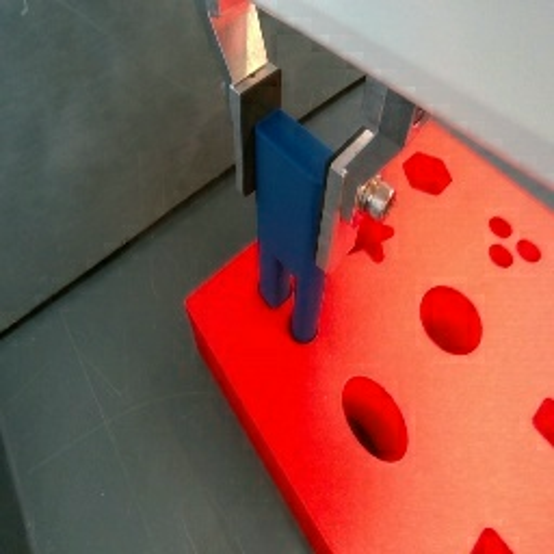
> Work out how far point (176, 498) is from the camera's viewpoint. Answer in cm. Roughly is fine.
20
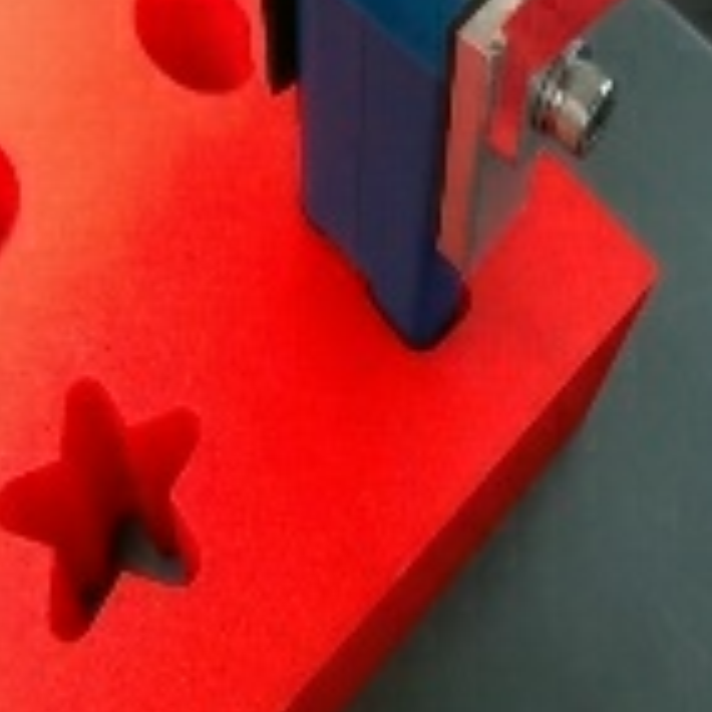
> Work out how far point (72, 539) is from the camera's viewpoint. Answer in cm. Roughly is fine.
16
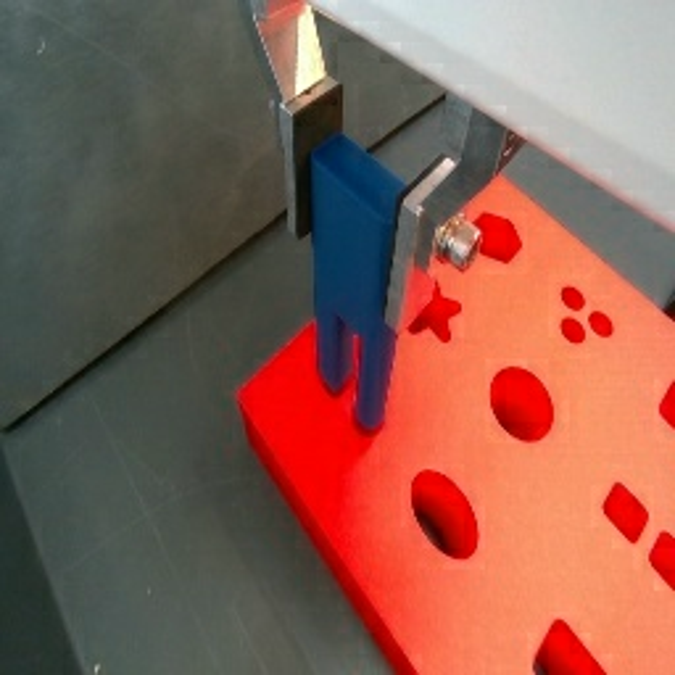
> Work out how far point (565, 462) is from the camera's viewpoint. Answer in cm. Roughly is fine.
22
